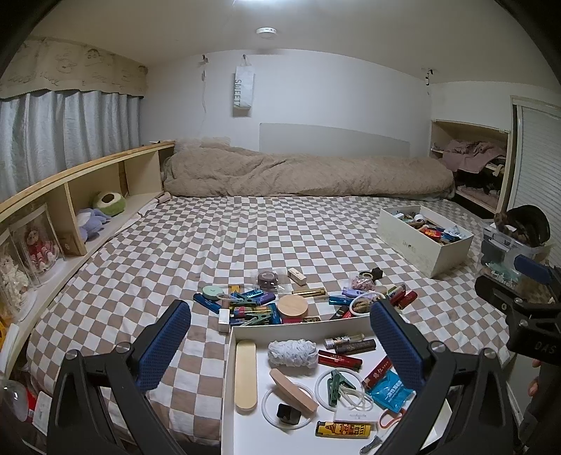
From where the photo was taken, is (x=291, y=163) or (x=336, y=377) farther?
(x=291, y=163)

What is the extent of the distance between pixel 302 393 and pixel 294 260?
1.275 ft

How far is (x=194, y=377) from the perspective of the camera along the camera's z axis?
0.862 feet

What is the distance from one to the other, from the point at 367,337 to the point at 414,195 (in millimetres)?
1135

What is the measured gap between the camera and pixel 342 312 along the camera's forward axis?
40.4 cm

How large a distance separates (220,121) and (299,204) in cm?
81.3

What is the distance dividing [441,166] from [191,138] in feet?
5.74

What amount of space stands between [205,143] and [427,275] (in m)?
1.27

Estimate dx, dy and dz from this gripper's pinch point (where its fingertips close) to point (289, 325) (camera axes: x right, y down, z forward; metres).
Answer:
(0.018, 0.098, 0.185)

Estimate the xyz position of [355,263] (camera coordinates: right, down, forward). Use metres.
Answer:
(0.220, 0.068, 0.584)

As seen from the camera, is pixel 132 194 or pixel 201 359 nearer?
pixel 201 359

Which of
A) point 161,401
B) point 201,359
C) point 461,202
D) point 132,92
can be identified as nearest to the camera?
point 161,401

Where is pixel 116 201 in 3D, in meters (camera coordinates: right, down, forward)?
(-0.727, -0.174, 0.756)

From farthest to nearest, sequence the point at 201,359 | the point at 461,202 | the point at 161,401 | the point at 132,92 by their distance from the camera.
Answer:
the point at 461,202, the point at 132,92, the point at 201,359, the point at 161,401

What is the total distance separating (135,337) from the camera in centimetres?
30.3

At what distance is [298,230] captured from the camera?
2.534ft

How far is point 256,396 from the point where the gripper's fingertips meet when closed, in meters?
0.21

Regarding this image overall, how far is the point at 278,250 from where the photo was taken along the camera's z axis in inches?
25.43

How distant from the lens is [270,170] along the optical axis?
116.4 cm

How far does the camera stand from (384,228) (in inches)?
27.76

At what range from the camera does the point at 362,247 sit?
0.67m

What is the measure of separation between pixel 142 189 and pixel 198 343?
109.6cm

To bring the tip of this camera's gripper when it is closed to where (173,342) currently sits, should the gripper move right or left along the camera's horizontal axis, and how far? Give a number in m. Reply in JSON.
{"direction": "left", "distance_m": 0.048}

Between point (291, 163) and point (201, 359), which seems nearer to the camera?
point (201, 359)

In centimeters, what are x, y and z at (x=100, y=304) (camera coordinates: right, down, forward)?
(-40.5, 14.7, 34.9)

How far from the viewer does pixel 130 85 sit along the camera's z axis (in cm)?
88.4

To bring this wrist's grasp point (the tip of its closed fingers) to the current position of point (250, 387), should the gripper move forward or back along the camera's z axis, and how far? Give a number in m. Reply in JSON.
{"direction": "forward", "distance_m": 0.116}
